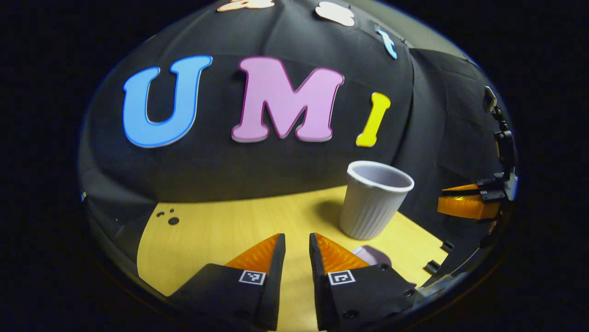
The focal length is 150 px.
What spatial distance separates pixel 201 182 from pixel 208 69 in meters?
0.279

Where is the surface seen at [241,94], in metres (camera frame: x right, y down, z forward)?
(-0.101, -0.159, 0.237)

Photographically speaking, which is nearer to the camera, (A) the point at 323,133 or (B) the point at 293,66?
(B) the point at 293,66

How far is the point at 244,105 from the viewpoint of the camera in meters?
0.249

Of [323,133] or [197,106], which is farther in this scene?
[323,133]

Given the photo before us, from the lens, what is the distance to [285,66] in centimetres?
23.7

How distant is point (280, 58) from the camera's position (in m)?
0.224

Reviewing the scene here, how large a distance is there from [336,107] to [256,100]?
7.94 inches

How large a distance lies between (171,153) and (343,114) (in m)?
0.427

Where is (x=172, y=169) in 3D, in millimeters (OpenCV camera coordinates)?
(-269, 4, 243)

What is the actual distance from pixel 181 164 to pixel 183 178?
41 mm

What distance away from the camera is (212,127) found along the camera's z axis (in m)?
0.245

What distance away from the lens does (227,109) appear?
0.240 metres

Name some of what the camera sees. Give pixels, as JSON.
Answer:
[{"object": "bin", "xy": [375, 200]}, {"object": "dustpan", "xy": [374, 255]}]

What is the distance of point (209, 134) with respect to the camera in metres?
0.250

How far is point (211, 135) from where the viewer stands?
0.831ft

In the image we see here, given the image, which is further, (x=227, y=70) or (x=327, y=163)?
(x=327, y=163)

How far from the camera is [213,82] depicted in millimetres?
199
